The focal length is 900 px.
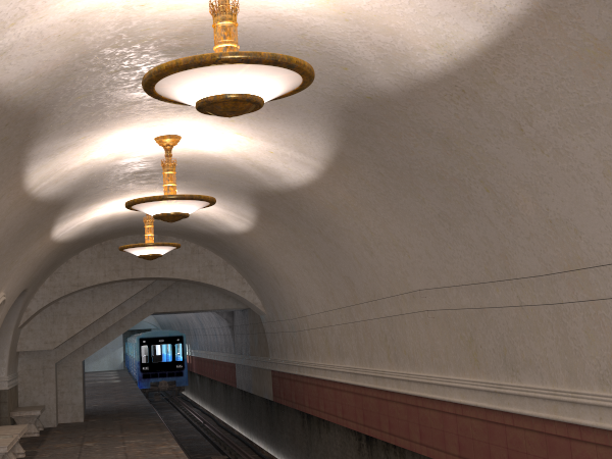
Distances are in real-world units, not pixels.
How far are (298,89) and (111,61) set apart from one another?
6.69ft

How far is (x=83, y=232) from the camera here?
16.0 m

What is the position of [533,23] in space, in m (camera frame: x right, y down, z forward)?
(1.30, -1.18, 5.24)

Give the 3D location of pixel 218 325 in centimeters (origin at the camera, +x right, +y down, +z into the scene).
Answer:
(-271, 298, 2817)

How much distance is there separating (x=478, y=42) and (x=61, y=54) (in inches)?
111

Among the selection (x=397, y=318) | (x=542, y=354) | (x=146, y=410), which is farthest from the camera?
(x=146, y=410)

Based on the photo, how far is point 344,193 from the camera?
33.5ft

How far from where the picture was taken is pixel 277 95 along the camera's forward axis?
5.28 m

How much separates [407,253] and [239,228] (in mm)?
6008

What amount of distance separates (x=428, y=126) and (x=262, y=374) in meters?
15.0

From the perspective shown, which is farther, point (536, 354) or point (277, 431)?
point (277, 431)

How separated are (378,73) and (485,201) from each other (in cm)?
152

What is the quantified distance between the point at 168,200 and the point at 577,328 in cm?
432

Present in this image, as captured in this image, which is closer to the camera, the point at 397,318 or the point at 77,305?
the point at 397,318

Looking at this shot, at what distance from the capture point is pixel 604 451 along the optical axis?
7.03m

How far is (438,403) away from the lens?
1034 centimetres

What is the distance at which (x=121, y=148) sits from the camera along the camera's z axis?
397 inches

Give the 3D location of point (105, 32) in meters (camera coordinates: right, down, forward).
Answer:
(-1.37, -1.35, 6.06)

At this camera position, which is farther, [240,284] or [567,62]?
[240,284]

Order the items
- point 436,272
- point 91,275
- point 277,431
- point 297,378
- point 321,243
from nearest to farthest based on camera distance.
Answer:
point 436,272
point 321,243
point 297,378
point 91,275
point 277,431

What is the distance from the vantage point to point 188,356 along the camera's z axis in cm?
4067

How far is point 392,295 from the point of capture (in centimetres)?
1116

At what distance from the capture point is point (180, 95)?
16.8 feet
